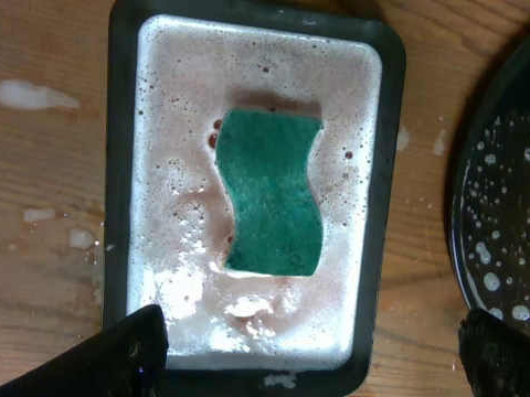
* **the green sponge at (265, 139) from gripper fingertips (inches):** 6.6
